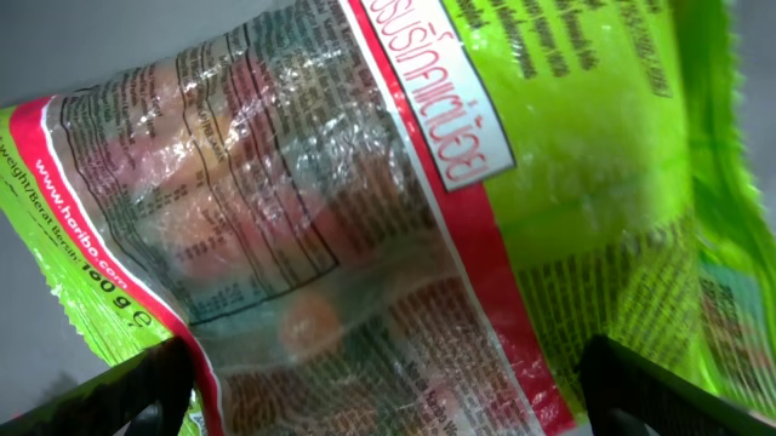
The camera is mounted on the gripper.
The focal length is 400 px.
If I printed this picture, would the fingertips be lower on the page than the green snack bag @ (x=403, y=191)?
Yes.
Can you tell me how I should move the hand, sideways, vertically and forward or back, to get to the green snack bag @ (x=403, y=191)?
Estimate: 0.004 meters to the right, 0.042 meters up and 0.003 meters forward.
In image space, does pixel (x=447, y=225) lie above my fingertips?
Yes.
